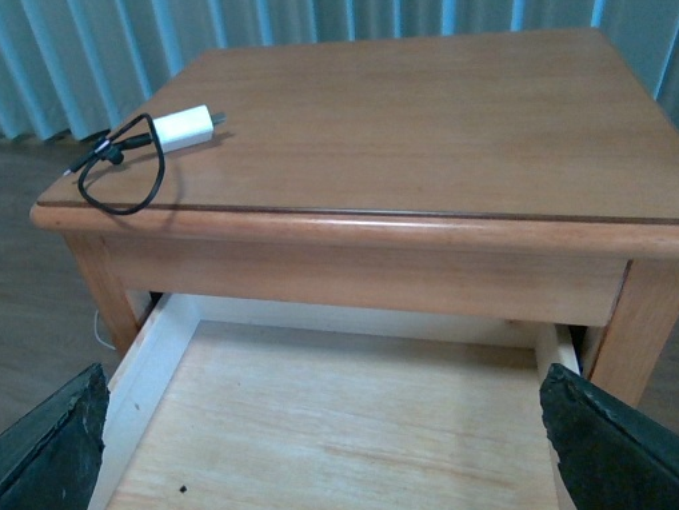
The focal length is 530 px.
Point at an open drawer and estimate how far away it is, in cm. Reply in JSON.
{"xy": [152, 373], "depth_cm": 48.2}
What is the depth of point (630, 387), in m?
0.387
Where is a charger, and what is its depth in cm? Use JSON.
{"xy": [186, 128], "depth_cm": 44.1}
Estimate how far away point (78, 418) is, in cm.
8.7
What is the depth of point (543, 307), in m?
0.362
